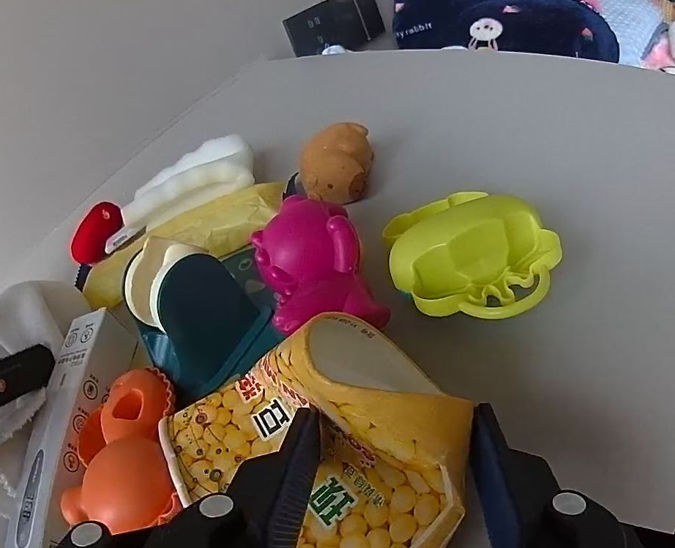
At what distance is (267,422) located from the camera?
0.418ft

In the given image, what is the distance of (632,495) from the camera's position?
92 millimetres

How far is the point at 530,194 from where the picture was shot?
0.611 ft

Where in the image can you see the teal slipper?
(204, 322)

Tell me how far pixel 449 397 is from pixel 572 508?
4.5 cm

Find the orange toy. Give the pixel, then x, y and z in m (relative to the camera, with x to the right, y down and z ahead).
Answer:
(120, 468), at (-0.072, 0.061, 0.124)

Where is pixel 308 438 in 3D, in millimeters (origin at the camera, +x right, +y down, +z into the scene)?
(-8, 40, 106)

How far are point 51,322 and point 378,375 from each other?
17.1 cm

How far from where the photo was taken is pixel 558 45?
0.41m

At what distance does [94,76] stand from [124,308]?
28.5cm

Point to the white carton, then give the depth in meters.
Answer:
(54,439), 0.146 meters

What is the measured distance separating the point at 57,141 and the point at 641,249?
0.46 m

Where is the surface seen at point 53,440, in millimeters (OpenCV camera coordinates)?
(-116, 63, 146)

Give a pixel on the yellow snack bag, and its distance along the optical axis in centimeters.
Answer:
(351, 475), 11.2 centimeters

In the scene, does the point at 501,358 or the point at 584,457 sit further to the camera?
the point at 501,358

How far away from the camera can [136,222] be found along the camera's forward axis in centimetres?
25.3

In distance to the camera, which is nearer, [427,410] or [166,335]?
[427,410]

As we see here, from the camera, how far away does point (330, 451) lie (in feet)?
0.39

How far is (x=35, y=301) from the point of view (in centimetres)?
18.8

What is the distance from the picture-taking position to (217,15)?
0.44 metres

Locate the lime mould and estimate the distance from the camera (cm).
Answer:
(471, 256), 13.5 cm

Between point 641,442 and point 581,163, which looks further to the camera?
point 581,163
